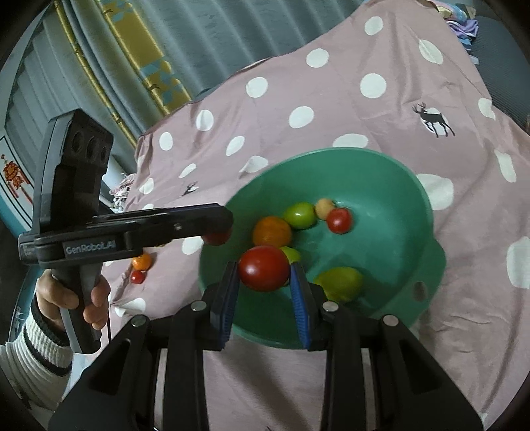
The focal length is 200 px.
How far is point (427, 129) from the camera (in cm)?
26.2
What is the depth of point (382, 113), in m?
0.340
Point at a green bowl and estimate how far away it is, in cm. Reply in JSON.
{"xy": [391, 244], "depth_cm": 17.5}
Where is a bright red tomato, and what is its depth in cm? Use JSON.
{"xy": [214, 238], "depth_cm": 14.1}
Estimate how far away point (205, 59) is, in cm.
76.4
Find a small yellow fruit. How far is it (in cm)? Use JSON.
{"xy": [324, 205], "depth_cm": 23.6}
